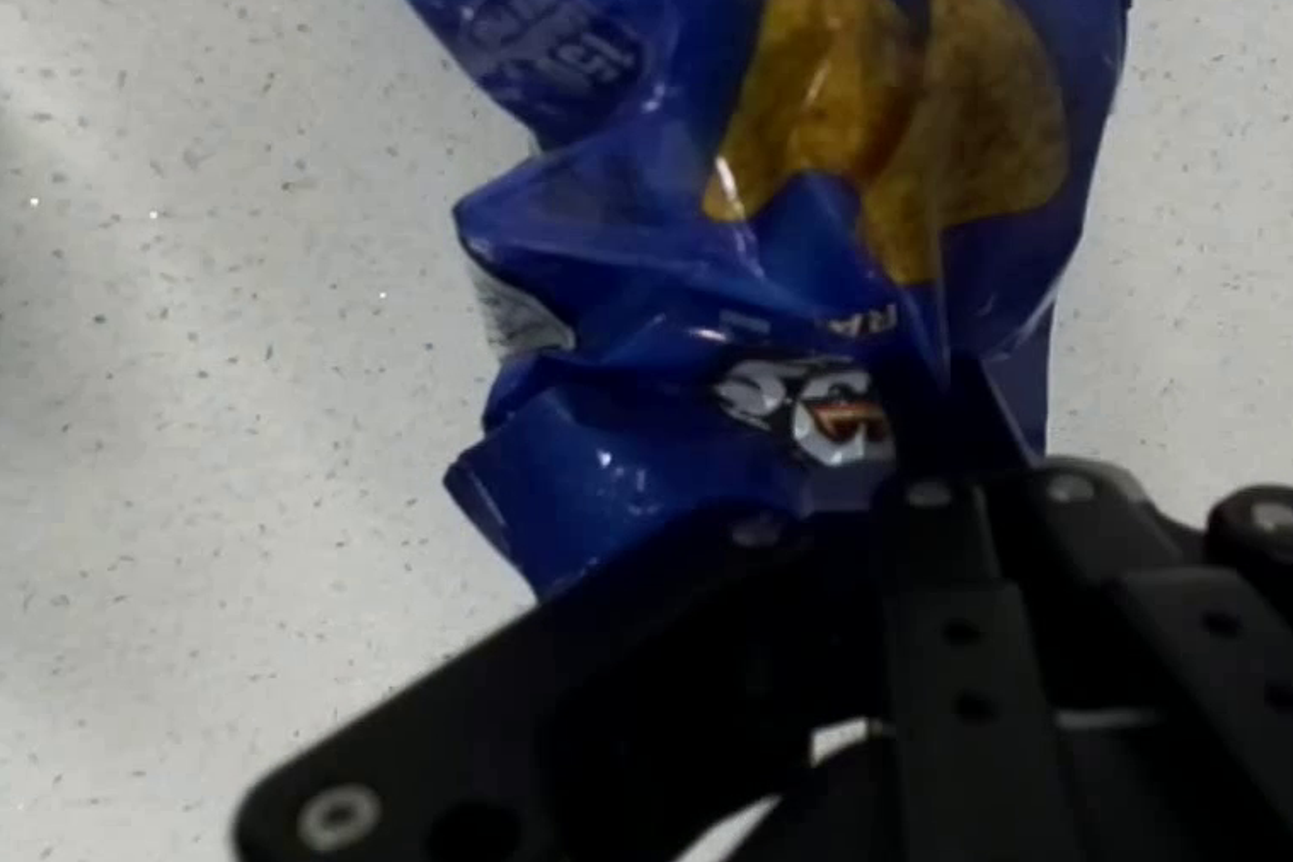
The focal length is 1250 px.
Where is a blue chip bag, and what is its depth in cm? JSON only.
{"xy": [808, 82], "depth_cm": 13.0}
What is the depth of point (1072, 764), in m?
0.092
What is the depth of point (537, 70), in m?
0.137
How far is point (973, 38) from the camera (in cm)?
13.6
